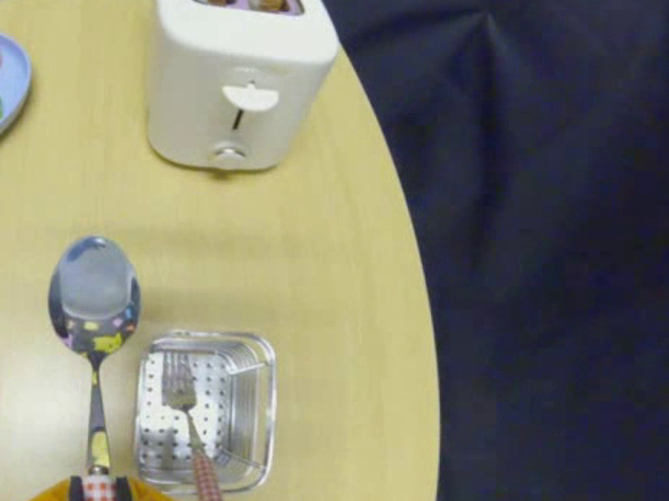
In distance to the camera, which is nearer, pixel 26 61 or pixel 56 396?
pixel 56 396

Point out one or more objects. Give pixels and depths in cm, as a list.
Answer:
- spoon (94, 311): 15.1 cm
- holder (248, 390): 31.8 cm

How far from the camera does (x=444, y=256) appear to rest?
944 millimetres

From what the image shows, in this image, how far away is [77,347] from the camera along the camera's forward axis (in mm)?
147

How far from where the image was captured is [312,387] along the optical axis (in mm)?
367

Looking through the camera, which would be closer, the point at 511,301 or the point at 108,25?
the point at 108,25

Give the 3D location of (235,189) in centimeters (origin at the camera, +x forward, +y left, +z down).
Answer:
(41.1, 8.7, -6.3)

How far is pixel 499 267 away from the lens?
820 millimetres

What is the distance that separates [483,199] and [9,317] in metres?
0.781

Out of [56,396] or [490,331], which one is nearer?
[56,396]

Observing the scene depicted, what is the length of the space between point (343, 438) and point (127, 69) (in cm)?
45.4

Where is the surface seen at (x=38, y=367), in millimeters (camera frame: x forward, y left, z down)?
(277, 209, 100)

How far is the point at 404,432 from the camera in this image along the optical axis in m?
0.390

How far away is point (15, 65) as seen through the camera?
13.64 inches

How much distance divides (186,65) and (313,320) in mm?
248

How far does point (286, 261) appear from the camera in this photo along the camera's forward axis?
15.90 inches

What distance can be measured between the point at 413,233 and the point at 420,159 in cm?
51.9

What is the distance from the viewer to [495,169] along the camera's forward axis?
791mm
